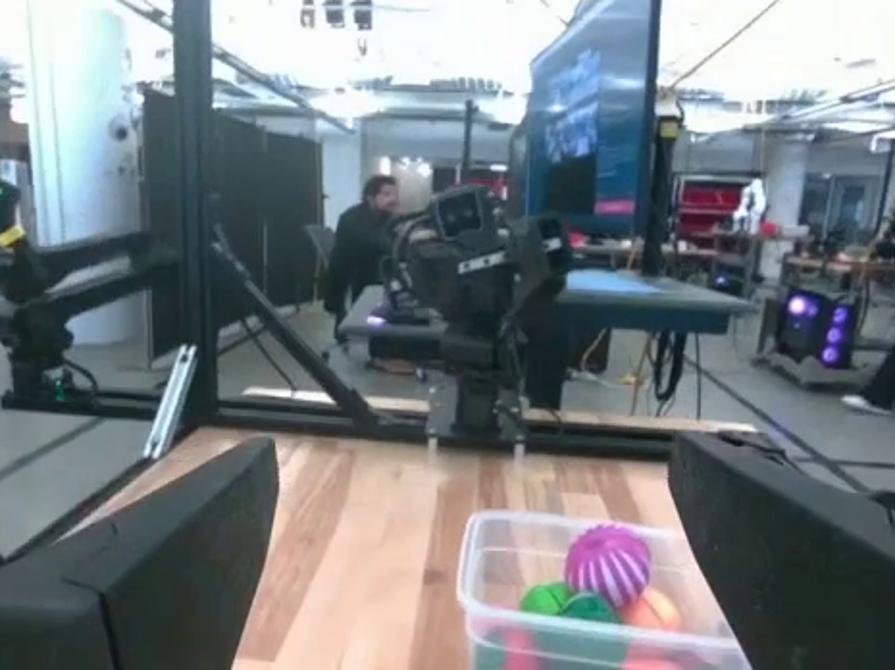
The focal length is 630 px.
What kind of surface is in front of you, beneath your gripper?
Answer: A wooden tabletop
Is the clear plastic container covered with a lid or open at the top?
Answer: Open at the top
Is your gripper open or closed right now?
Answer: It's open
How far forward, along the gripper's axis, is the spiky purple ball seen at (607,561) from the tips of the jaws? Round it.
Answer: Something like 0.22 m.
